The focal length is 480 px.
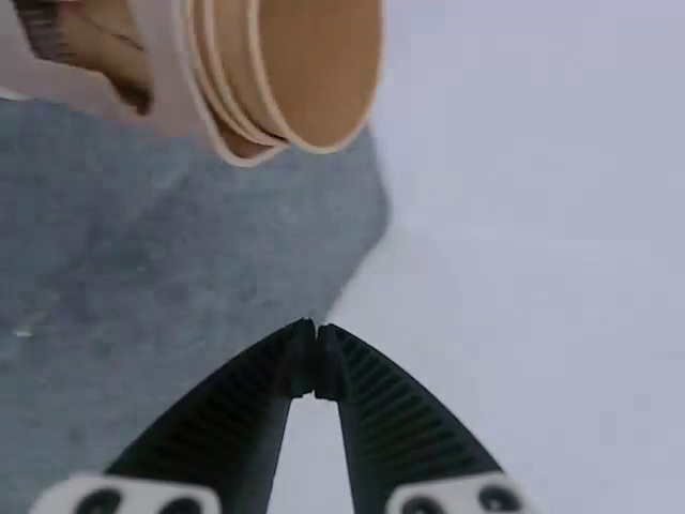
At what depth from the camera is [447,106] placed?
1.583 feet

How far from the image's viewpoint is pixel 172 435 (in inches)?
3.45

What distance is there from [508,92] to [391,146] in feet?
0.46

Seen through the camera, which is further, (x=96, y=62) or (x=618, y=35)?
(x=618, y=35)

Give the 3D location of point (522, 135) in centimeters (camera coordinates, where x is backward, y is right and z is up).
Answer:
(-46.5, 16.4, 11.7)

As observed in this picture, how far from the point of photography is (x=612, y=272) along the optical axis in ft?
1.59

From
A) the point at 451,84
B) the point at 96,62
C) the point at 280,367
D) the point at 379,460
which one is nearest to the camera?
the point at 379,460

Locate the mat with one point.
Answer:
[161,269]

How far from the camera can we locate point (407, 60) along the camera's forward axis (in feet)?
1.54

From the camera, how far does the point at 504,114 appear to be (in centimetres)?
46.1

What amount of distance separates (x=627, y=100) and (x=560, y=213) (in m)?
0.13

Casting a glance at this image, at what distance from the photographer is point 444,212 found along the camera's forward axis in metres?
0.56

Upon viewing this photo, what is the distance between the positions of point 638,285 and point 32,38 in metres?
0.51

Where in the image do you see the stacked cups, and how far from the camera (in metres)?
[289,76], 0.187 metres

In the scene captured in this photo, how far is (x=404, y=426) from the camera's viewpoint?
0.308 ft

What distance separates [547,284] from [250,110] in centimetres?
42.7

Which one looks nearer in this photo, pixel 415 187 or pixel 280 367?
pixel 280 367

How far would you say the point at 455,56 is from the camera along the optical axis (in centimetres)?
44.5

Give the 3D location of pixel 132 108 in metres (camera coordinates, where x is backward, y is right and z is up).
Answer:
(-0.170, -0.077, 0.052)
